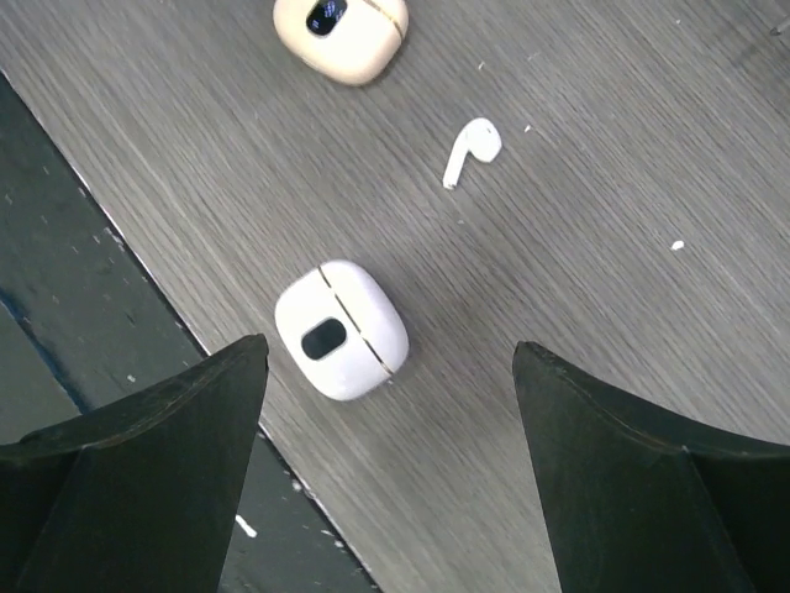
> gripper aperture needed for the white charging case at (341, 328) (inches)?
approx. 1.7 inches
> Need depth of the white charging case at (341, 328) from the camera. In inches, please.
approx. 7.3 inches
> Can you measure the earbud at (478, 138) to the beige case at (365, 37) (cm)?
approx. 6.0 centimeters
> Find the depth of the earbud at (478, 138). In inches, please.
approx. 7.7 inches
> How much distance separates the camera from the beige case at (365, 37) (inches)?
approx. 7.5 inches
